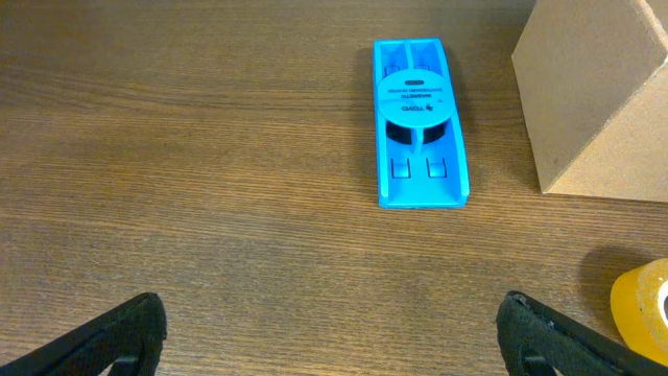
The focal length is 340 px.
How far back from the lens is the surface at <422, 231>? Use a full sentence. Looking through the camera, the surface at <422, 231> is about 20.6 cm away.
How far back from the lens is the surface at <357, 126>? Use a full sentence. Looking through the camera, the surface at <357, 126> is about 25.1 cm away.
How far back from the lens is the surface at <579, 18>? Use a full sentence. Looking through the camera, the surface at <579, 18> is about 18.5 cm away.
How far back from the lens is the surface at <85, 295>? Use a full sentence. Looking through the camera, the surface at <85, 295> is about 19.9 cm away.
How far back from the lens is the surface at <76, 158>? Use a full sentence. Looking through the camera, the surface at <76, 158> is about 25.4 cm away.
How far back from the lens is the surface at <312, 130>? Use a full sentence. Looking through the camera, the surface at <312, 130> is about 25.3 cm away.
